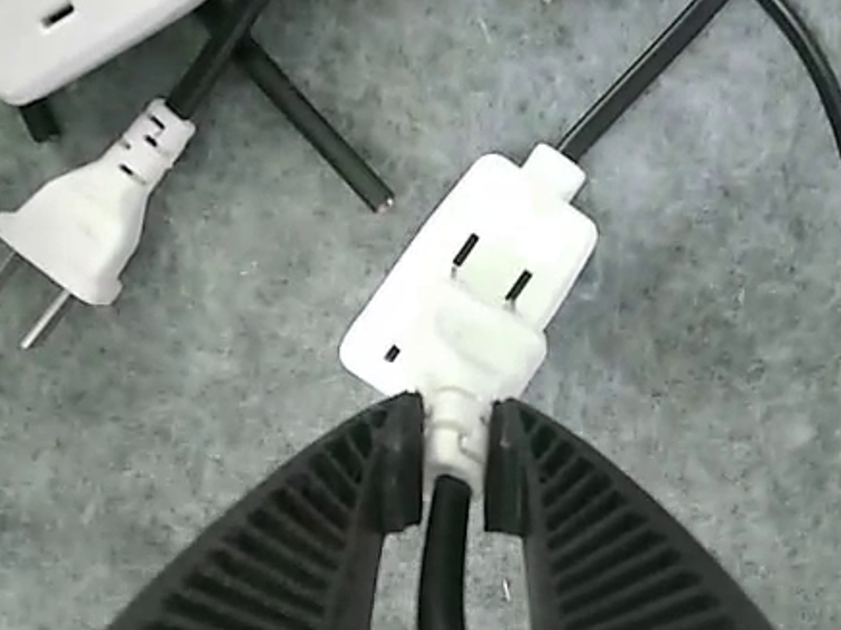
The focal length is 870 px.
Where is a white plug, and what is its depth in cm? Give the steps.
Pixel: (461, 313)
Edge pixels: (394, 267), (544, 337)
Span in pixels = √((544 − 394)² + (337 − 267)²) = 166 px
Actual span ≈ 3.1 cm
Depth = focal length × actual span ÷ span in pixels = 870 × 3.1 ÷ 166 = 16.2 cm
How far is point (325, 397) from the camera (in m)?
0.181
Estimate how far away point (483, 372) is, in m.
0.161
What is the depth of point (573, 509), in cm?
10.6
